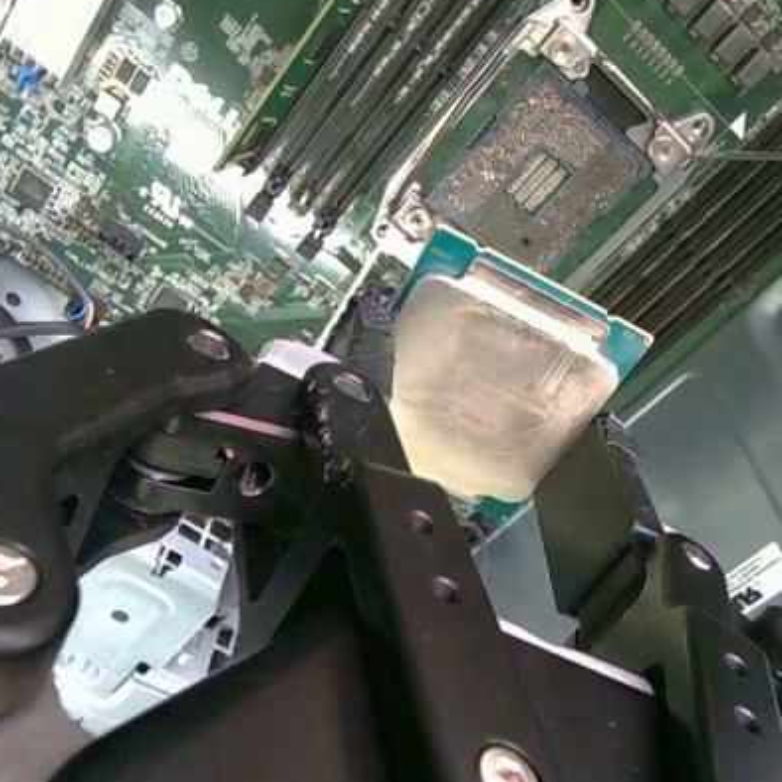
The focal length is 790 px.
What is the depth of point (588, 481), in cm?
14.3
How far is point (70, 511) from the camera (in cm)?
8.6
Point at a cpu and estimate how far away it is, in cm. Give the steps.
Location: (497, 366)
Edge pixels: (392, 328), (581, 429)
Size in the image = sqrt((581 - 392)^2 + (429 - 328)^2) = 214 px
Actual size ≈ 4.1 cm
Distance = focal length * actual size / size in the image = 790 * 4.1 / 214 = 15.1 cm
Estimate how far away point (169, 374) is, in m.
0.09
